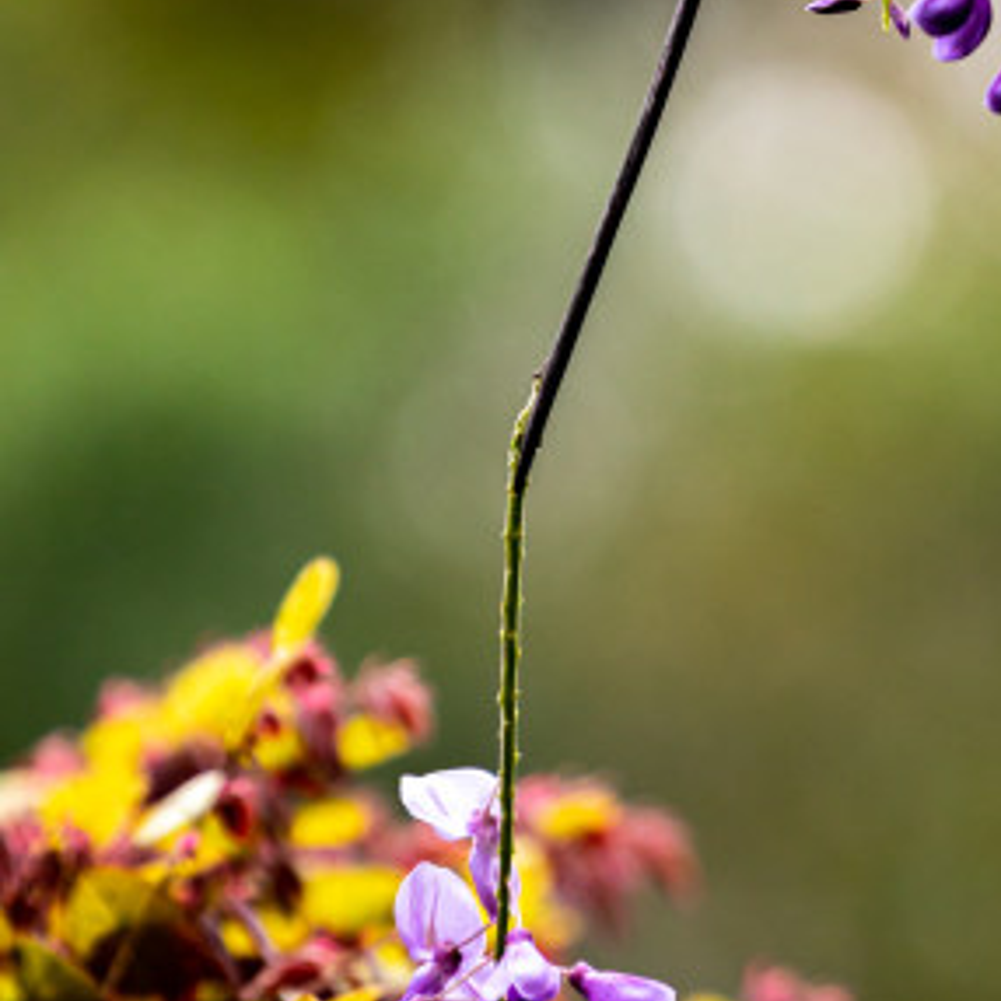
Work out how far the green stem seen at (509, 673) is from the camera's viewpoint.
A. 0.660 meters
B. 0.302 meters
A
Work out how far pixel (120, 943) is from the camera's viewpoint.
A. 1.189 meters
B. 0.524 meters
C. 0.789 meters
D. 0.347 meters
C
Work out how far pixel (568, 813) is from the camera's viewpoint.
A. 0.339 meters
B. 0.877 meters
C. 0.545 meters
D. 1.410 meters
B
